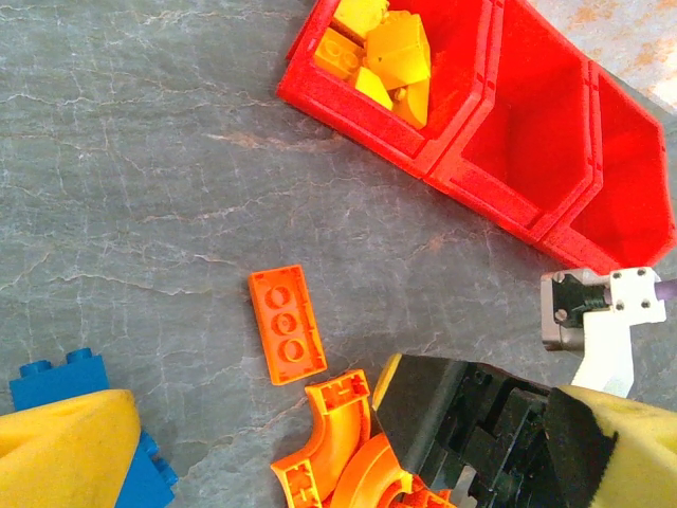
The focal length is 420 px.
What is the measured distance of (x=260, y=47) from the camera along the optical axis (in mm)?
298

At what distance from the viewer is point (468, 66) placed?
0.961ft

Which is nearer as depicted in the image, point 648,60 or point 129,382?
point 129,382

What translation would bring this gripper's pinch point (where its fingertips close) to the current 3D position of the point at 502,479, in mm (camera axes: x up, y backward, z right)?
(-59, -78, 70)

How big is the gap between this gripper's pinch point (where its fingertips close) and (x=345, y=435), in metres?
0.159

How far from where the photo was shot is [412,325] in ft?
0.979

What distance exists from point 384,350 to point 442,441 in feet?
0.303

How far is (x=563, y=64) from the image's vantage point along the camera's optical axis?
1.236 ft

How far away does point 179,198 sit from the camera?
240mm

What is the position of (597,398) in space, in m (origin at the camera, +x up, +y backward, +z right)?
(-0.028, -0.082, 0.052)

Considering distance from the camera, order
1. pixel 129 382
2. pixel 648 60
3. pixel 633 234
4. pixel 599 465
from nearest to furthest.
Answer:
pixel 599 465 → pixel 129 382 → pixel 633 234 → pixel 648 60

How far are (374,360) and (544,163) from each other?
232 millimetres

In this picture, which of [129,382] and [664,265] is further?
[664,265]

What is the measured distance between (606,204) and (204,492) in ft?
1.467

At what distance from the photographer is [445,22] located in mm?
361

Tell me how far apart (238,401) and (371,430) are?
0.086 m

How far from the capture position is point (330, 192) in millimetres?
294

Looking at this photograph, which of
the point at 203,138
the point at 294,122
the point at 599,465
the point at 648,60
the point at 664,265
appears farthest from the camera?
the point at 648,60

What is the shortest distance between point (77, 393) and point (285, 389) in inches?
4.25

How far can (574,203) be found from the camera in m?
0.328

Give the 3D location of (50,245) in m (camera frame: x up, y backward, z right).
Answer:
(0.005, -0.203, -0.139)

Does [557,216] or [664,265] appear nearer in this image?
[557,216]

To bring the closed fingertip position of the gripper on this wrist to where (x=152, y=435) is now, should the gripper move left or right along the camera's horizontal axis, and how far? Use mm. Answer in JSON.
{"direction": "left", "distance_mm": 90}

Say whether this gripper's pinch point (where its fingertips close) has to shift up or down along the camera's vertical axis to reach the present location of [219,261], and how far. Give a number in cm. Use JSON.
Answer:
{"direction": "up", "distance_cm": 3.1}

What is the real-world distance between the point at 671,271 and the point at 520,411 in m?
0.496

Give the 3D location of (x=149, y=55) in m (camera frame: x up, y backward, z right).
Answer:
(0.123, -0.254, -0.113)

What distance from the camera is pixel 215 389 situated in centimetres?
22.3
